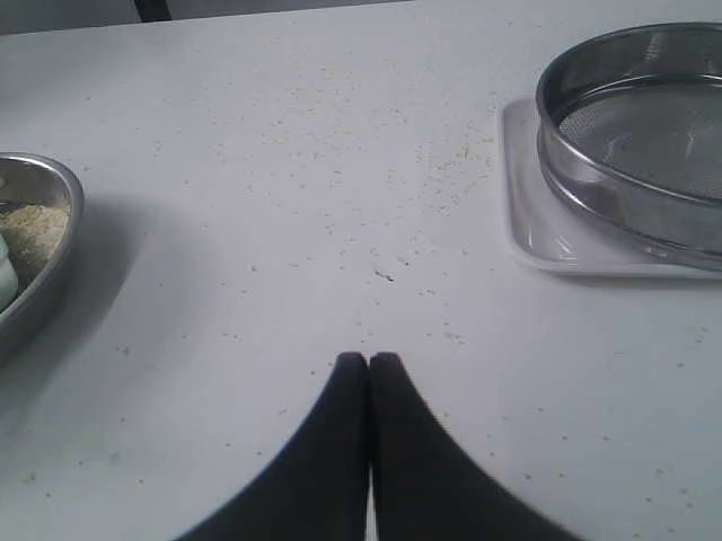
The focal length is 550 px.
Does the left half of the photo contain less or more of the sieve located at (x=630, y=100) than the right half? less
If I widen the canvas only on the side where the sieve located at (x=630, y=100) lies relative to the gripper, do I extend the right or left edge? right
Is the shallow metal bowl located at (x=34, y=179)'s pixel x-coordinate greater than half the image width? no
